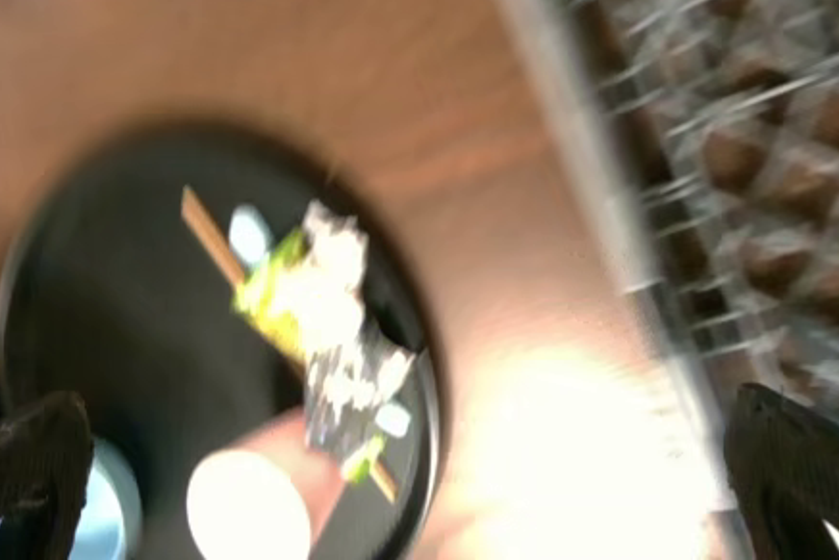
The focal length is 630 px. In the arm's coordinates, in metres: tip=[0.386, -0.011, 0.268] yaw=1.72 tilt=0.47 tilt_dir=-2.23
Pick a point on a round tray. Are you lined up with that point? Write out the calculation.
Round tray: at (120, 330)
Where the gripper would land: (569, 230)
Offset right in the image ~ -0.321 m
Offset up in the image ~ -0.091 m
Image right, in the arm's axes = (cos(yaw), sin(yaw)) = (cos(1.72), sin(1.72)) = (-0.149, 0.989)
Image up, in the arm's axes = (-sin(yaw), cos(yaw)) = (-0.989, -0.149)
Move = offset right * image right + offset up * image up = -0.321 * (-0.149, 0.989) + (-0.091) * (-0.989, -0.149) = (0.138, -0.304) m
Target = tip + move = (0.386, -0.011) + (0.138, -0.304) = (0.524, -0.315) m
Distance to move = sqrt(0.138**2 + (-0.304)**2) = 0.334 m
Lined up (within 0.02 m)? 0.334 >= 0.02, so no
